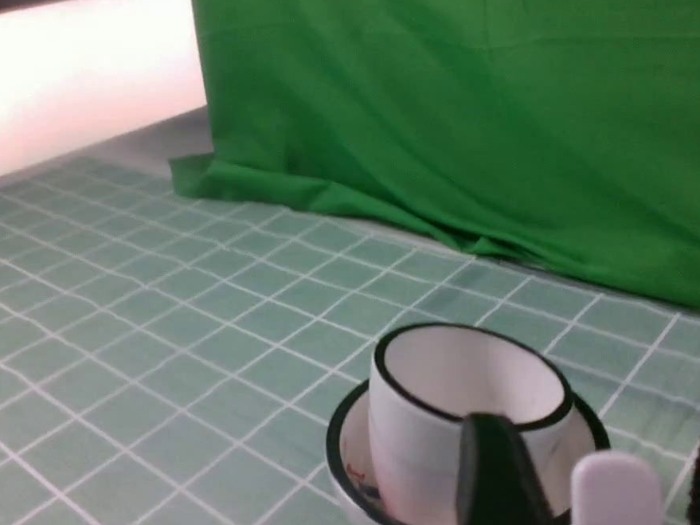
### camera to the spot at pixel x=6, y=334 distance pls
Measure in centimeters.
49.8 centimeters from the camera.

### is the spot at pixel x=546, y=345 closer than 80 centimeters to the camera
yes

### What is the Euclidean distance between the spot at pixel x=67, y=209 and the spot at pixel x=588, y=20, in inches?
Just about 19.4 inches.

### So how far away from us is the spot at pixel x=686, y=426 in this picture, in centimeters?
The depth is 36.6 centimeters.

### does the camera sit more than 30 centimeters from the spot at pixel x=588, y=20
yes

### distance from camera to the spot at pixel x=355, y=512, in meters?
It's 0.278 meters away.

